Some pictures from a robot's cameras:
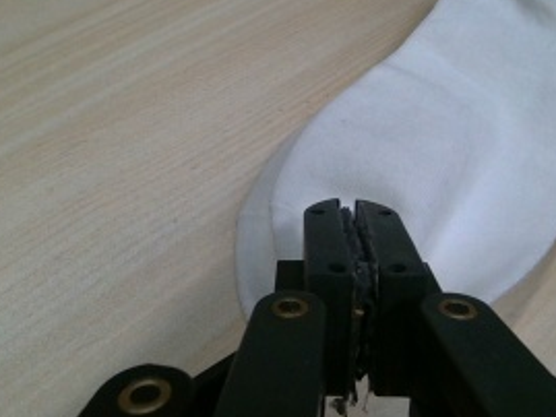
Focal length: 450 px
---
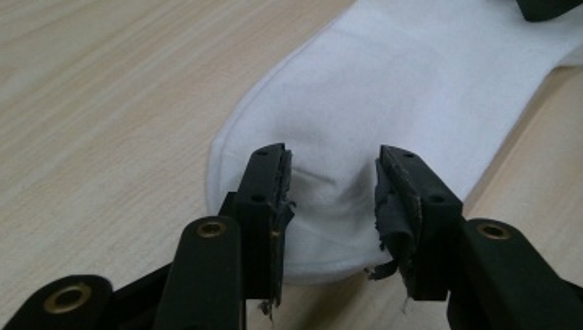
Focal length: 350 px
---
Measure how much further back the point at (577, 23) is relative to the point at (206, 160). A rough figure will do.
Approx. 3 cm
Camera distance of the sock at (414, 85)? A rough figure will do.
Approx. 12 cm
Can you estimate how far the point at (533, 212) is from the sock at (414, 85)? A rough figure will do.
Approx. 6 cm
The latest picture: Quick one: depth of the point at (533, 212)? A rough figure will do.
Approx. 12 cm
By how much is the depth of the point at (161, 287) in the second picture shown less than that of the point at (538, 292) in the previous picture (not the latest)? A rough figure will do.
8 cm
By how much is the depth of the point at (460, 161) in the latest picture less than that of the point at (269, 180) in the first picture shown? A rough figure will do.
3 cm
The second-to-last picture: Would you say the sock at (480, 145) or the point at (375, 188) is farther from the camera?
The sock at (480, 145)
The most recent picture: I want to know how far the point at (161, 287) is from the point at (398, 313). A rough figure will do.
Approx. 7 cm
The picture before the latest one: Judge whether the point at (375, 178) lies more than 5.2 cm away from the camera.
Yes
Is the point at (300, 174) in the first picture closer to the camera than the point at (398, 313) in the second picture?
No
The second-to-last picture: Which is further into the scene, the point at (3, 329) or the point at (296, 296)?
The point at (3, 329)
